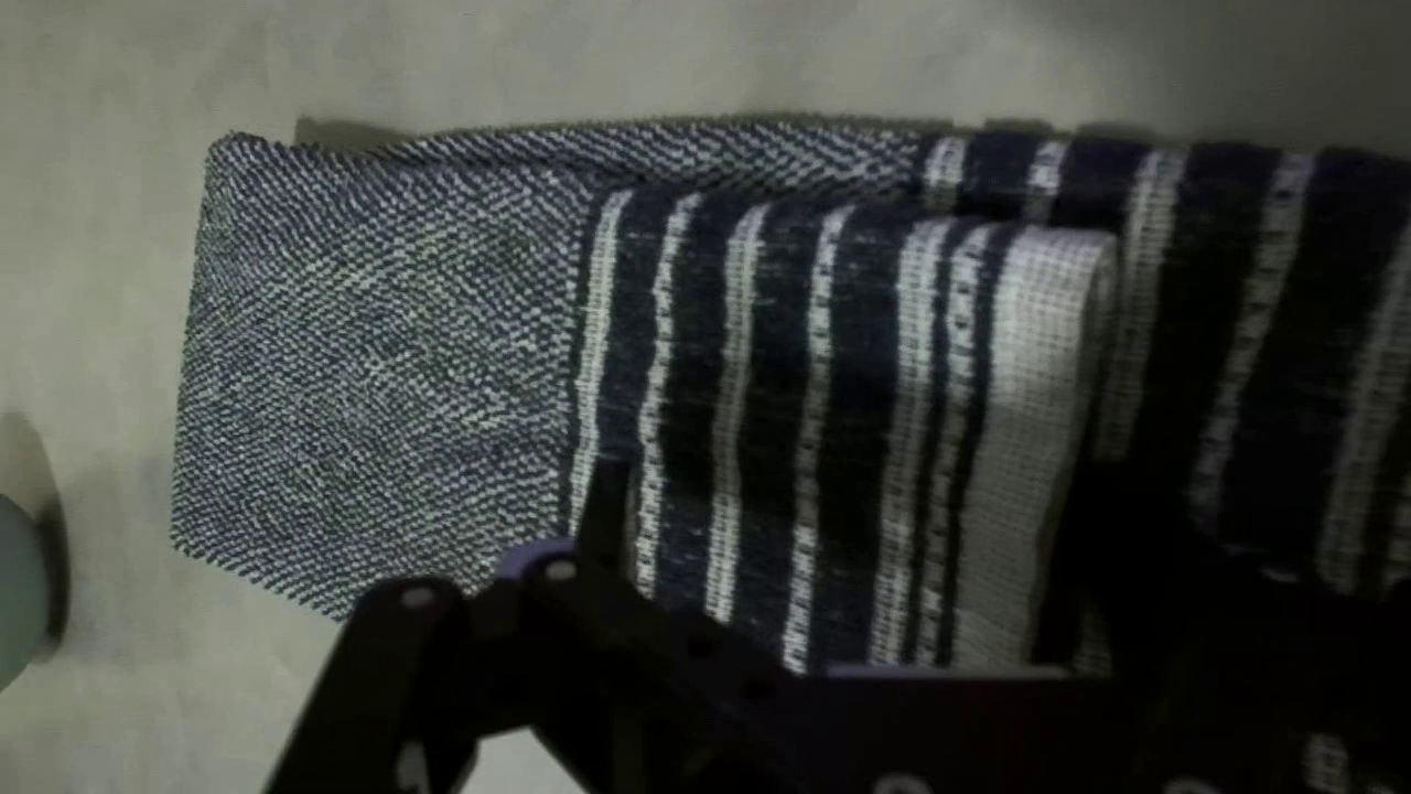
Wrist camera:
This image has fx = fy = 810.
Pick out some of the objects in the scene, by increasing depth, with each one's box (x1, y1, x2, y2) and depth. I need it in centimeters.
1. striped woven towel: [174, 122, 1411, 666], 15.4 cm
2. striped woven towel: [174, 137, 1116, 669], 16.7 cm

